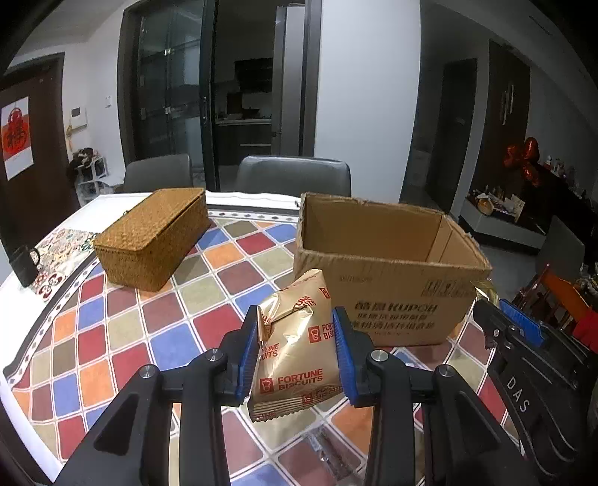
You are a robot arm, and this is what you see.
<question>depth of the point at column 174, row 183
Answer in meters. Tell me briefly.</question>
<answer>0.797 meters.</answer>
<question>depth of the checkered tablecloth seen at column 112, row 329
Answer in meters. Tell me briefly.</question>
<answer>0.273 meters.</answer>
<question>depth of the closed wicker basket seen at column 153, row 239
Answer in meters. Tell me briefly.</question>
<answer>0.324 meters.</answer>
<question>depth of the point at column 464, row 218
Answer in meters. Tell me briefly.</question>
<answer>1.961 meters.</answer>
